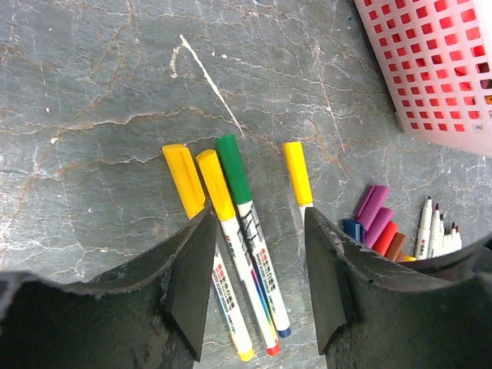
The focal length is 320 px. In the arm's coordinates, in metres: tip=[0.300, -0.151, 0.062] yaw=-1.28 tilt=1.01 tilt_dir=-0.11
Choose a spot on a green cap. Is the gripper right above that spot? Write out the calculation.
Green cap: pixel (228, 150)
Going straight down, the gripper lands at: (223, 208)
Offset right in the image ≈ 0.002 m
Offset up in the image ≈ 0.033 m
Image right, in the arm's axes = (cos(yaw), sin(yaw)) = (cos(-1.28), sin(-1.28)) = (0.287, -0.958)
Image up, in the arm's axes = (-sin(yaw), cos(yaw)) = (0.958, 0.287)
Move = offset right × image right + offset up × image up = 0.002 × (0.287, -0.958) + 0.033 × (0.958, 0.287) = (0.032, 0.008) m
New position = tip + move = (0.300, -0.151) + (0.032, 0.008) = (0.332, -0.143) m
Distance to move = √(0.032² + 0.008²) = 0.033 m
Lined up (within 0.02 m)? 0.033 ≥ 0.02, so no
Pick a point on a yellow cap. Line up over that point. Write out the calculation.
Yellow cap: pixel (177, 154)
Going straight down, the gripper lands at: (223, 208)
Offset right in the image ≈ -0.027 m
Offset up in the image ≈ 0.030 m
Image right, in the arm's axes = (cos(yaw), sin(yaw)) = (cos(-1.28), sin(-1.28)) = (0.287, -0.958)
Image up, in the arm's axes = (-sin(yaw), cos(yaw)) = (0.958, 0.287)
Move = offset right × image right + offset up × image up = -0.027 × (0.287, -0.958) + 0.030 × (0.958, 0.287) = (0.021, 0.034) m
New position = tip + move = (0.300, -0.151) + (0.021, 0.034) = (0.321, -0.117) m
Distance to move = √(0.021² + 0.034²) = 0.040 m
Lined up before moving (within 0.02 m)? 0.040 ≥ 0.02, so no
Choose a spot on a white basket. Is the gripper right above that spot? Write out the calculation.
White basket: pixel (438, 36)
Going straight down, the gripper lands at: (223, 208)
Offset right in the image ≈ 0.116 m
Offset up in the image ≈ 0.104 m
Image right, in the arm's axes = (cos(yaw), sin(yaw)) = (cos(-1.28), sin(-1.28)) = (0.287, -0.958)
Image up, in the arm's axes = (-sin(yaw), cos(yaw)) = (0.958, 0.287)
Move = offset right × image right + offset up × image up = 0.116 × (0.287, -0.958) + 0.104 × (0.958, 0.287) = (0.133, -0.081) m
New position = tip + move = (0.300, -0.151) + (0.133, -0.081) = (0.433, -0.232) m
Distance to move = √(0.133² + (-0.081)²) = 0.156 m
Lined up (within 0.02 m)? 0.156 ≥ 0.02, so no
